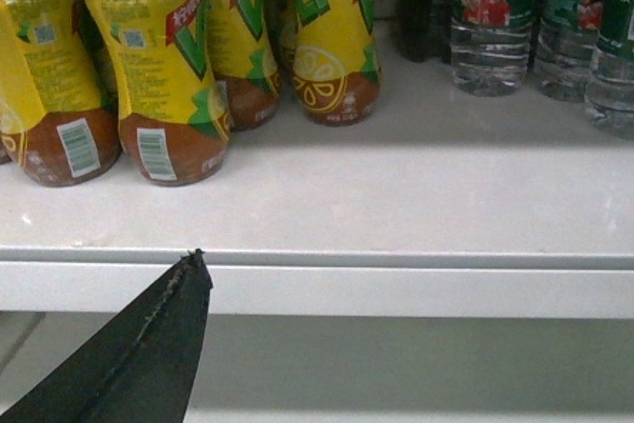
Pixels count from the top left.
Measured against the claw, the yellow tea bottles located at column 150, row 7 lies left.
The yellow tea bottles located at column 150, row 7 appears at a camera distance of thirty centimetres.
